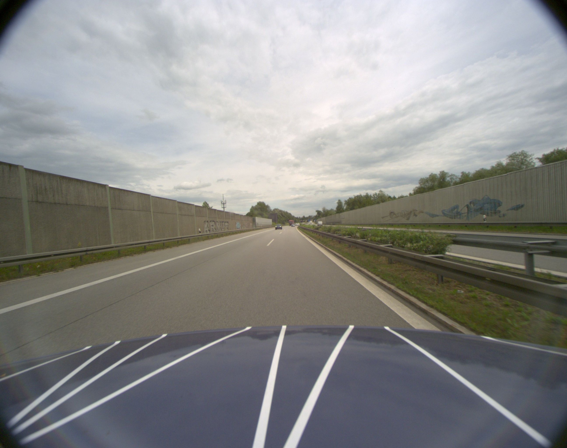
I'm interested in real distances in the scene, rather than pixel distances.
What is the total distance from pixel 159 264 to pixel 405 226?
1171 inches

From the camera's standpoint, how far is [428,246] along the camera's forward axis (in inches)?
200

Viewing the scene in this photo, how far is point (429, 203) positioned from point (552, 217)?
40.7ft

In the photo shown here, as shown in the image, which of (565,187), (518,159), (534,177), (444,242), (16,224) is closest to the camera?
(444,242)

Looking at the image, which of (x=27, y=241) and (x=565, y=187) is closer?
(x=27, y=241)

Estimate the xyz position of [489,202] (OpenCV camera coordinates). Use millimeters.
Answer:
(18148, -2151, 17682)

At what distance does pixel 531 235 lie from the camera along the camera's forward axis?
1242cm

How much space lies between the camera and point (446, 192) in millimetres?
22557

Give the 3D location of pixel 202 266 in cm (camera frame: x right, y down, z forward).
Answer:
(-341, 166, 822)

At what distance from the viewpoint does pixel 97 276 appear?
701 cm

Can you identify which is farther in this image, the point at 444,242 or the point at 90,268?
the point at 90,268

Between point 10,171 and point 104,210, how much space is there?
426cm

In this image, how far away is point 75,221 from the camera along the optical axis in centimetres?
1025

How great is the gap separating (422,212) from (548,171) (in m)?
13.7

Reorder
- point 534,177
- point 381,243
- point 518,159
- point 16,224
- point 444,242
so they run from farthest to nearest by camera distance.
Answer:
point 518,159 → point 534,177 → point 16,224 → point 381,243 → point 444,242

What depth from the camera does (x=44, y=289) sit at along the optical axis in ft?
18.7

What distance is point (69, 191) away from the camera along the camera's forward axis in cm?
1010

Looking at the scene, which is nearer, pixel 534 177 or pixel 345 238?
pixel 345 238

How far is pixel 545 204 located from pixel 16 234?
29.3 m

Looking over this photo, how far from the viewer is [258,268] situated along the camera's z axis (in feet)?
24.5

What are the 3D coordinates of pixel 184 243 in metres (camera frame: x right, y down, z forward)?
(-9.03, 1.54, 17.91)

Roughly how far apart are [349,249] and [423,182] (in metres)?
53.8

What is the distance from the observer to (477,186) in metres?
18.7
